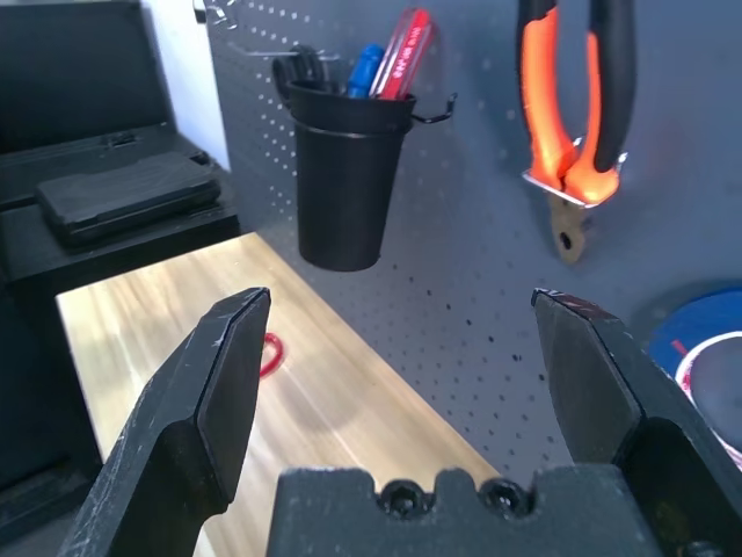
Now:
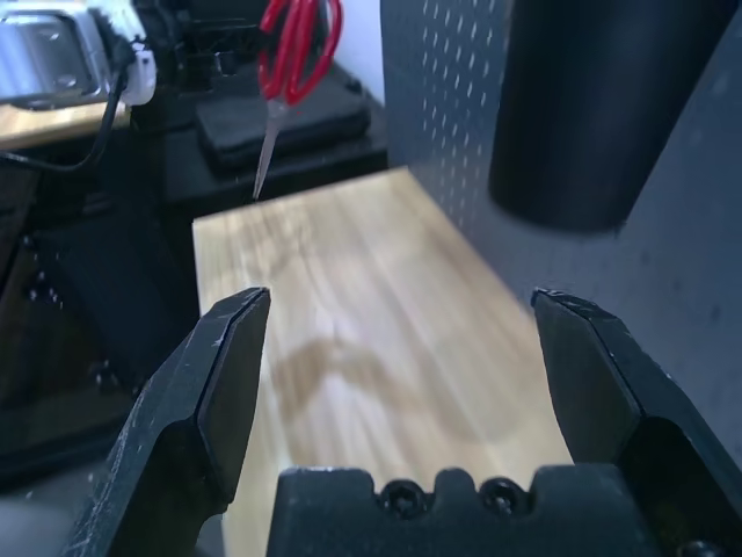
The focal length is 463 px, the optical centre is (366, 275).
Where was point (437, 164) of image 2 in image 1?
[280, 227]
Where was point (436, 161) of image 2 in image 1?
[279, 225]
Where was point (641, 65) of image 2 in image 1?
[360, 182]
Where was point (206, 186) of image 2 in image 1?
[58, 260]
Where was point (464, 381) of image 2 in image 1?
[314, 390]
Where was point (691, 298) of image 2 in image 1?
[438, 303]
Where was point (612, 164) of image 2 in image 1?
[360, 230]
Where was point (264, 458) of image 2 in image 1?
hidden
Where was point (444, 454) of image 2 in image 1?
[304, 445]
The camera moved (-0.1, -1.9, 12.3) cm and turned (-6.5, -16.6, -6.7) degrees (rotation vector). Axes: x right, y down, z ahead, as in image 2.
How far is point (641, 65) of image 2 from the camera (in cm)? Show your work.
Same point in image 1: (360, 182)
Lens distortion: small
Corrected for the turn = (360, 182) rotated by (6.5, 16.6, 6.7) degrees = (515, 128)
Parallax in x = 515 - 641 = -126 px
Pixels from centre = 515 - 366 = 149 px
Depth = (focal length * move right - pixels from centre * move ahead) / parallax = (463 * (-0.1) - 149 * 12.3) / (-126) = (-46.3 - 1832.7) / (-126) = -1879 / (-126) = 14.9 cm
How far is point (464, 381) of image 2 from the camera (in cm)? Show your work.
Same point in image 1: (314, 390)
Lens distortion: small
Corrected for the turn = (314, 390) rotated by (6.5, 16.6, 6.7) degrees = (439, 337)
Parallax in y = 337 - 381 = -44 px
Pixels from centre = 337 - 275 = 62 px
Depth = (focal length * move down - pixels from centre * move ahead) / parallax = (463 * (-1.9) - 62 * 12.3) / (-44) = (-879.7 - 762.6) / (-44) = -1642.3 / (-44) = 37.3 cm
